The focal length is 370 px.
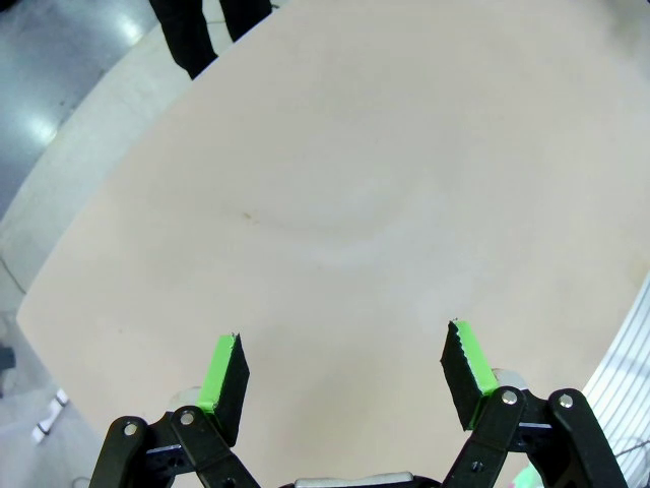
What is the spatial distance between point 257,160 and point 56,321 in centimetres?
32.6

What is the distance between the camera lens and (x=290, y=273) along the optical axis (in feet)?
1.217

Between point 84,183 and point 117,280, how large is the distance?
52.72 inches

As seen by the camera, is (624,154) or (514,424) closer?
(514,424)

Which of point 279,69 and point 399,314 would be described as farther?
point 279,69

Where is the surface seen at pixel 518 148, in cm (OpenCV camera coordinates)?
(22.8, -11.8, 38.2)

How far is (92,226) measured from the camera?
38.5 centimetres

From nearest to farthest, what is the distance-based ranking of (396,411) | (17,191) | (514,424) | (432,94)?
(514,424) < (396,411) < (432,94) < (17,191)

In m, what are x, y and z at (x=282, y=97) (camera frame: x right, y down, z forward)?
(-0.048, -0.175, 0.397)

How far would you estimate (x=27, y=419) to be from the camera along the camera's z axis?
1.244 metres

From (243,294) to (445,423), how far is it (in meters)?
0.254

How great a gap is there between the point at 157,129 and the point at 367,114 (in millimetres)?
249

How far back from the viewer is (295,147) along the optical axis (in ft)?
1.274

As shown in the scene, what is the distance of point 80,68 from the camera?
1.461 meters

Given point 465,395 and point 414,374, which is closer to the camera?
point 465,395

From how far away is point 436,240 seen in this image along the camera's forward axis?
37.1cm

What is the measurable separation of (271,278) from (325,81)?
0.760 feet

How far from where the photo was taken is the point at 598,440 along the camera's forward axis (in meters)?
0.067

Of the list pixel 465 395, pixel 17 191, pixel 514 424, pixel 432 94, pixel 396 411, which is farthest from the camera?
pixel 17 191

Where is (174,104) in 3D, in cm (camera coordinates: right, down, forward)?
(-18.4, -17.7, 40.1)

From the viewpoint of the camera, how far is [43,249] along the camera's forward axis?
4.408 feet

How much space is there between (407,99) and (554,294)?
27.9cm

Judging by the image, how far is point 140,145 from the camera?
1.297 ft
